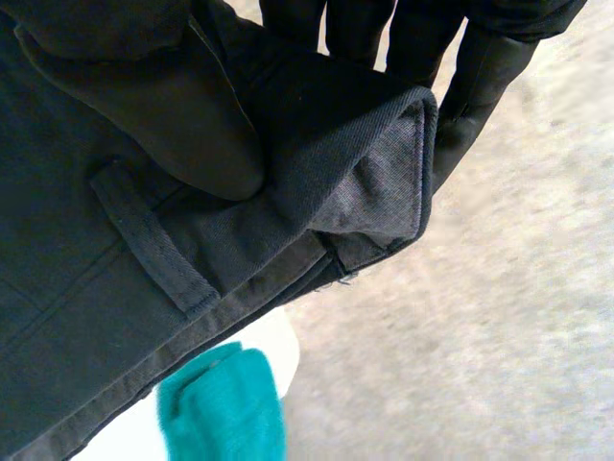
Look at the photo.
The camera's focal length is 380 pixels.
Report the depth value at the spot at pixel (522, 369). approx. 73.5 centimeters
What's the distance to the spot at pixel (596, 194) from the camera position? approx. 63.8 centimeters
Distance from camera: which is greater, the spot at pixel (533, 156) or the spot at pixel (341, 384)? the spot at pixel (341, 384)
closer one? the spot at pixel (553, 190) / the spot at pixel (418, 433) the spot at pixel (553, 190)
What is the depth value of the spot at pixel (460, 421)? approx. 79.0 centimeters
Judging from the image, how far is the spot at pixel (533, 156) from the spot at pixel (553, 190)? approx. 7.0 centimeters
